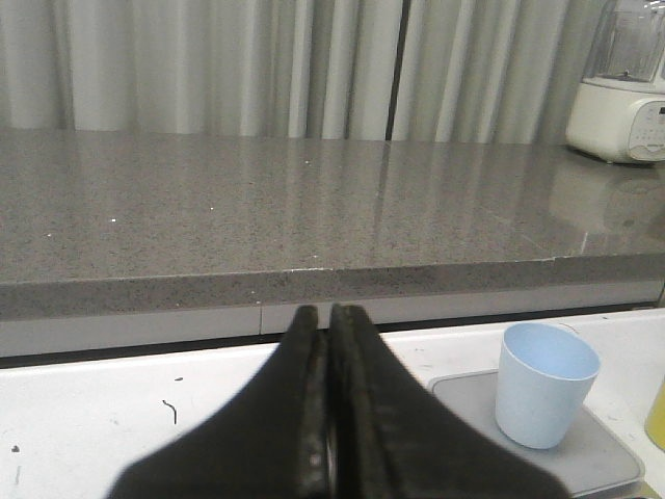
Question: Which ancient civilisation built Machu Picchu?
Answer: The Inca

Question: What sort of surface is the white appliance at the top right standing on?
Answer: A shiny stone-like countertop

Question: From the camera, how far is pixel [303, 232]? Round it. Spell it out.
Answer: Sixty-six centimetres.

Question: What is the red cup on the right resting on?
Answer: The cup is light blue, and it's on a flat grey tray or mat.

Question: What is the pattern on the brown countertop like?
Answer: Fine speckles

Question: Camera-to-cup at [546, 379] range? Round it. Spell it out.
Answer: Thirty-nine centimetres.

